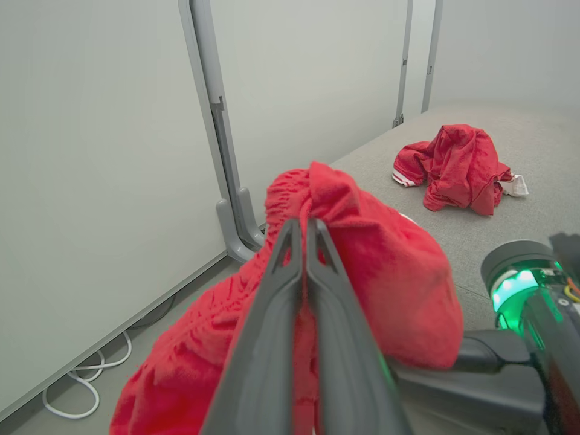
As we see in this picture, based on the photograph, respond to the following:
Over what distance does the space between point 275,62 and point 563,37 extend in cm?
106.3

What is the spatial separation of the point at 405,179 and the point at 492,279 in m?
0.404

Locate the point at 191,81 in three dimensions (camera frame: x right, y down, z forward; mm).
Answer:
(-218, -305, 663)

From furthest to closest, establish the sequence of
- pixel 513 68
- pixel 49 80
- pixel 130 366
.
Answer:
pixel 513 68, pixel 130 366, pixel 49 80

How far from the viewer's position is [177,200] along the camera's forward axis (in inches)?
28.68

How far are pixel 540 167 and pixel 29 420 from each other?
3.876 feet

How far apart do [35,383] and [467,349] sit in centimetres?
80.3

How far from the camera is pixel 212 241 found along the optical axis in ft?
2.811

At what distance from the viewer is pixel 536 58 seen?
3.353ft

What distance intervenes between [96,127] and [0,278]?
30.4 cm

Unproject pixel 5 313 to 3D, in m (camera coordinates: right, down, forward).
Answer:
(-0.497, 0.168, 0.532)

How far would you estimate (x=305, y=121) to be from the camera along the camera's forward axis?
39.11 inches

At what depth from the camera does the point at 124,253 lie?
667 millimetres

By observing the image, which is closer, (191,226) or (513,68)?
(191,226)

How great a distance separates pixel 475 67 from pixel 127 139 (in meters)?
1.372

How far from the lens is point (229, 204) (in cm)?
86.5

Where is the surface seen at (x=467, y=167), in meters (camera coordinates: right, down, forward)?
(0.267, -0.075, 0.421)

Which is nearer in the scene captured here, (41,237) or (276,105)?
(41,237)

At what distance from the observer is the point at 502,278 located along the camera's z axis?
155 mm

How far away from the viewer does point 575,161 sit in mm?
574

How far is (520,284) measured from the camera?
0.479ft

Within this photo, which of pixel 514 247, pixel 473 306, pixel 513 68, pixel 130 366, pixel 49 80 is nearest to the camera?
pixel 514 247

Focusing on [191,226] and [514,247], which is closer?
[514,247]
